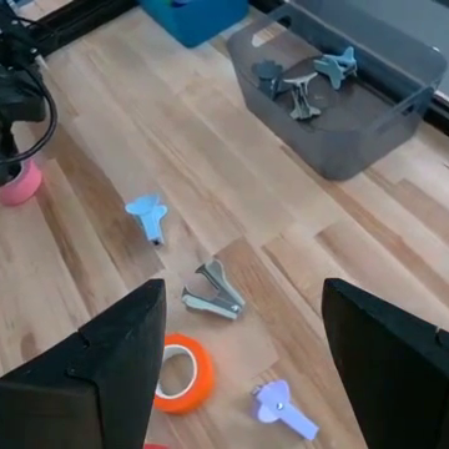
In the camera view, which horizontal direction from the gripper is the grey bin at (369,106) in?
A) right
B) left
A) right
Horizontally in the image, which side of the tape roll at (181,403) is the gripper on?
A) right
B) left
A) right
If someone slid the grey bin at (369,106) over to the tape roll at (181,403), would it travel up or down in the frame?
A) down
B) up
A) down
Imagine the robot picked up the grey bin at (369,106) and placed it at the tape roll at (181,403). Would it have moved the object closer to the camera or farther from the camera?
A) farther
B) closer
B) closer
